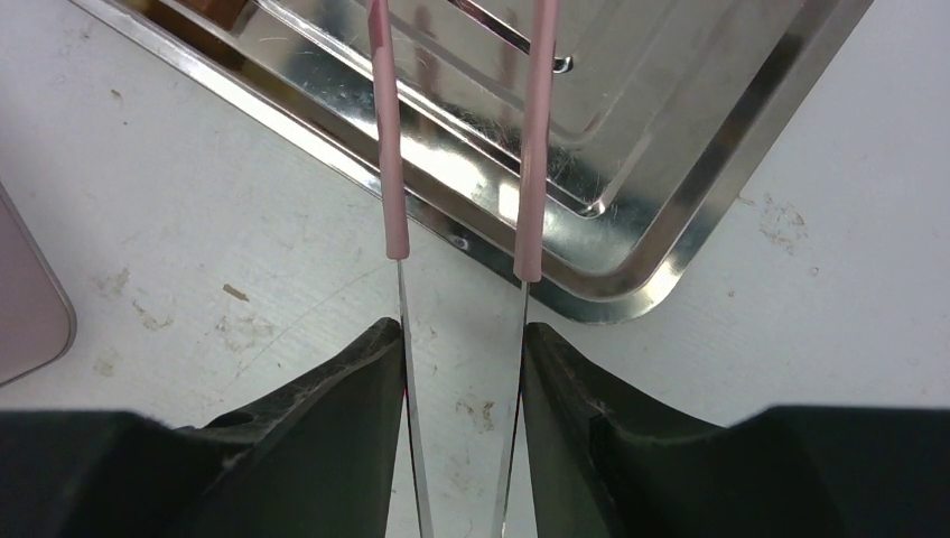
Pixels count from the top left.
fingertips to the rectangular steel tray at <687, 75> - 15.1 cm
